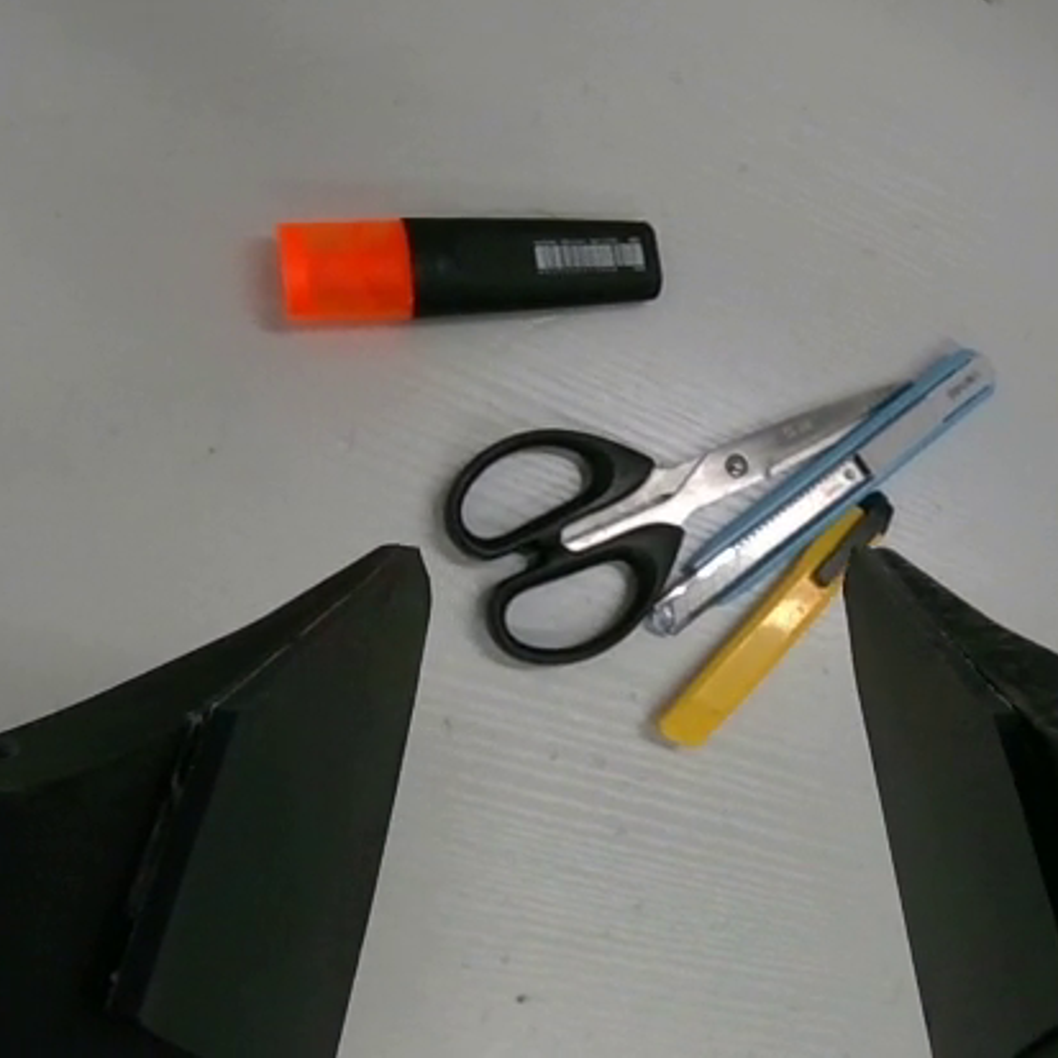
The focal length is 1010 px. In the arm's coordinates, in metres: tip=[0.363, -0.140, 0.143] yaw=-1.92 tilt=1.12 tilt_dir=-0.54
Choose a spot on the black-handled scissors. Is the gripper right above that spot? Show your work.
Black-handled scissors: pixel (623, 521)
Spot straight below the gripper: (476, 607)
Offset right in the picture ≈ 0.040 m
Offset up in the picture ≈ 0.024 m
Picture right, in the arm's axes = (cos(yaw), sin(yaw)) = (cos(-1.92), sin(-1.92)) = (-0.342, -0.940)
Picture up, in the arm's axes = (-sin(yaw), cos(yaw)) = (0.940, -0.342)
Move = offset right × picture right + offset up × picture up = 0.040 × (-0.342, -0.940) + 0.024 × (0.940, -0.342) = (0.009, -0.046) m
New position = tip + move = (0.363, -0.140) + (0.009, -0.046) = (0.372, -0.186) m
Distance to move = √(0.009² + (-0.046)²) = 0.047 m
Lined up (within 0.02 m)? 0.047 ≥ 0.02, so no
